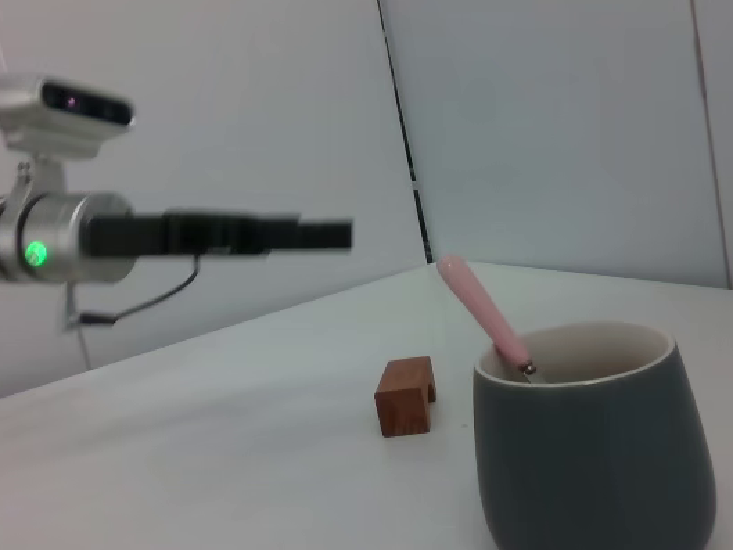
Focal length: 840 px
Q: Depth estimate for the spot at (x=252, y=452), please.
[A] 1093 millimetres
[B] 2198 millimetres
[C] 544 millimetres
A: C
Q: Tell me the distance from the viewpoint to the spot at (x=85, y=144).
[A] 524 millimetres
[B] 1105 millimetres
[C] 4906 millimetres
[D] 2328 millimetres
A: A
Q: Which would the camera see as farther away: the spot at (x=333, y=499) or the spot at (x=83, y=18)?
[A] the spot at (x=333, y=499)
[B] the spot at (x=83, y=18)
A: B
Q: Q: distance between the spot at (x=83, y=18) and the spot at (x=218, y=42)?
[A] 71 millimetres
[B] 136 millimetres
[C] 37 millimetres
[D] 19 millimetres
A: B
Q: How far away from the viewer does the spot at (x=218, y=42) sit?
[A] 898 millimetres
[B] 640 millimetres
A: A
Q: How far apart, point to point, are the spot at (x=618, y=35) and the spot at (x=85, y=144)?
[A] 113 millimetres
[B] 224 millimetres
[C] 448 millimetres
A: C
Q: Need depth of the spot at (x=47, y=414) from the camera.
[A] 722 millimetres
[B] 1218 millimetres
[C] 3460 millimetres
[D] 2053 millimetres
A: A
